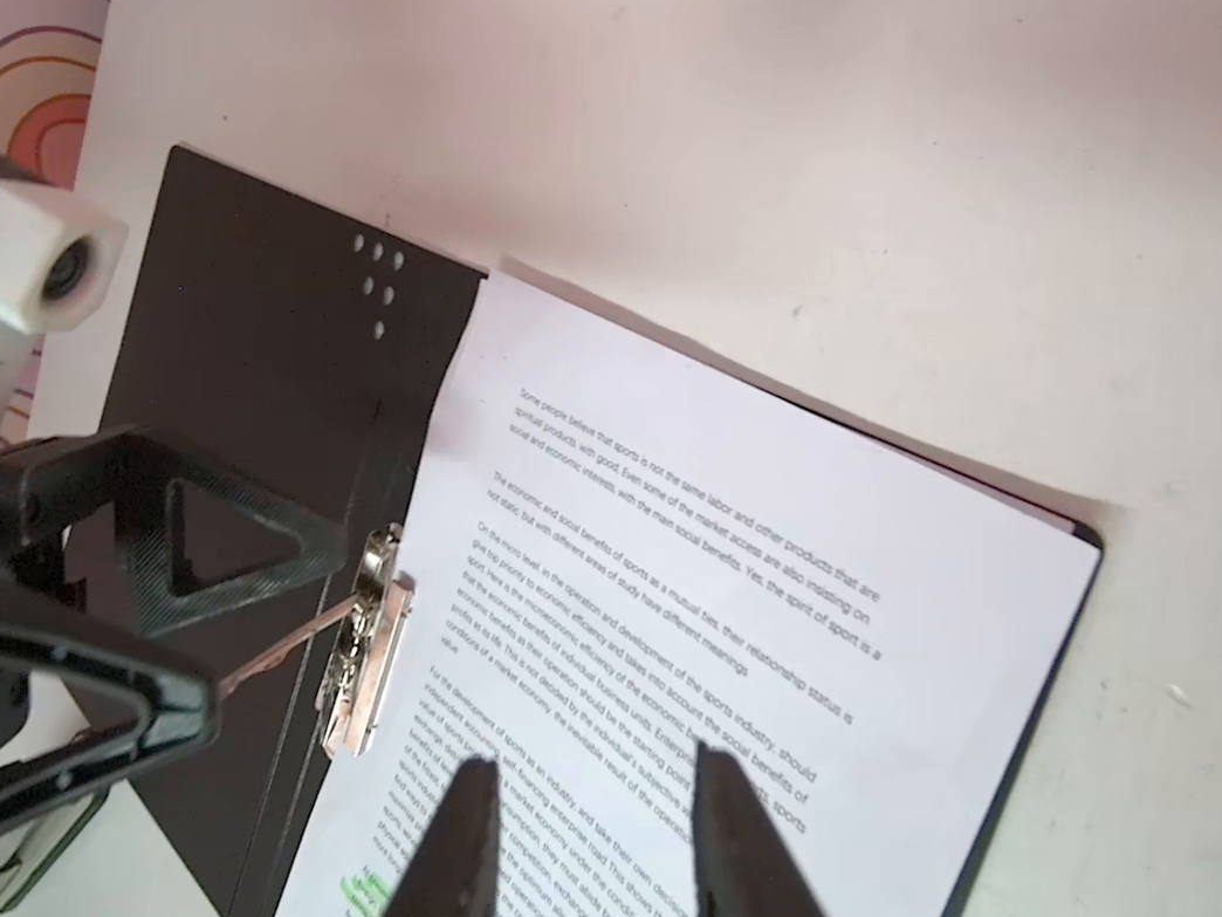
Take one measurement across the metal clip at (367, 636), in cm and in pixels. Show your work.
True span ≈ 9.8 cm
Edges: (332, 757), (400, 528)
Span in pixels = √((400 - 332)² + (757 - 528)²) = 239 px
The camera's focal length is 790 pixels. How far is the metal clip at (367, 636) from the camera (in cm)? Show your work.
Distance from the camera = focal length × true span / span in pixels = 790 × 9.8 / 239 = 32.4 cm
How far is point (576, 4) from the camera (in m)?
0.304
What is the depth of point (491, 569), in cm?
29.4
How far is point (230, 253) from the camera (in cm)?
42.0
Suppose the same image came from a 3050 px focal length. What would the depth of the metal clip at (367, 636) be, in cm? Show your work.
Distance from the camera = focal length × true span / span in pixels = 3050 × 9.8 / 239 = 125.1 cm
